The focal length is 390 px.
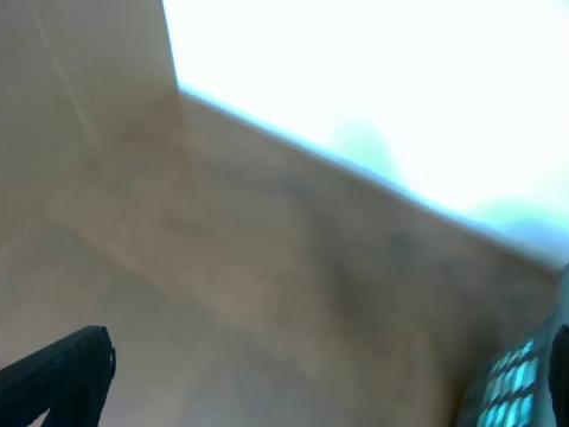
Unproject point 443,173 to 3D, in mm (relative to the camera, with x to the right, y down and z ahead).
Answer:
(260, -65, 617)

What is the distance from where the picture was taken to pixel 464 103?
51.3 cm

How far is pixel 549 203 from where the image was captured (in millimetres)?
554

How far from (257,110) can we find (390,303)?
423mm

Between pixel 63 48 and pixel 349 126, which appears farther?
pixel 349 126

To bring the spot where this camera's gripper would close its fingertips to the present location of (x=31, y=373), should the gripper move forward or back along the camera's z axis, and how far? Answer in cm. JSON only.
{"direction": "back", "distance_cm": 2.5}

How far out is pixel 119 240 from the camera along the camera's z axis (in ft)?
2.00

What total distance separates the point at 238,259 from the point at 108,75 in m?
0.37

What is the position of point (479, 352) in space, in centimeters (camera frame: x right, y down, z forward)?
(28.5, 20.3, 54.6)

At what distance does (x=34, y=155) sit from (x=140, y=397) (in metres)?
0.38

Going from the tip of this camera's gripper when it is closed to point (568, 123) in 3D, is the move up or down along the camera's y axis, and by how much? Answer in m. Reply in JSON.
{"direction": "up", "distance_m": 0.145}

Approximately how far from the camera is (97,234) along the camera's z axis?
0.61 m

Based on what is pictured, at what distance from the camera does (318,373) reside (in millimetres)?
519

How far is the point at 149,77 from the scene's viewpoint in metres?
0.72

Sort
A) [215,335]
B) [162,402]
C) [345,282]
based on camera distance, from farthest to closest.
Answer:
1. [345,282]
2. [215,335]
3. [162,402]

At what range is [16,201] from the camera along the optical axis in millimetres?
590

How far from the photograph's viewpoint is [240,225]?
636mm

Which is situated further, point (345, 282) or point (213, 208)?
point (213, 208)

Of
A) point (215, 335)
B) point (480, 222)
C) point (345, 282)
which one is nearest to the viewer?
point (215, 335)

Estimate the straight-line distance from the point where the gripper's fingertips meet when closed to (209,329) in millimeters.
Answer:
477

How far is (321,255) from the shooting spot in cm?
61.7

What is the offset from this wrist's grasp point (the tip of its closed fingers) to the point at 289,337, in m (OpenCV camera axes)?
(0.005, 0.141, 0.448)

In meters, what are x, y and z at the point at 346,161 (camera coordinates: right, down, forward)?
(0.116, -0.096, 0.712)

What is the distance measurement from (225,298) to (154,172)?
10.54 inches

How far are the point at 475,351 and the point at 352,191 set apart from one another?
32.1cm

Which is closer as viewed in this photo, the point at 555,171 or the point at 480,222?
the point at 555,171

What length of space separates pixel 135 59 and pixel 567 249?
78.2 centimetres
